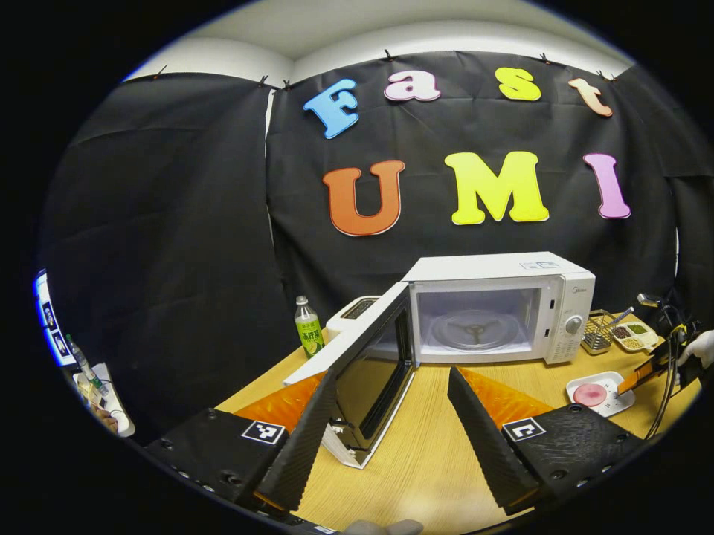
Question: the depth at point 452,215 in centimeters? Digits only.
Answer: 71.5

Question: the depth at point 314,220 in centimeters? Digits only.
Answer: 84.2

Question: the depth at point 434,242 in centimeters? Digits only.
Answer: 75.0

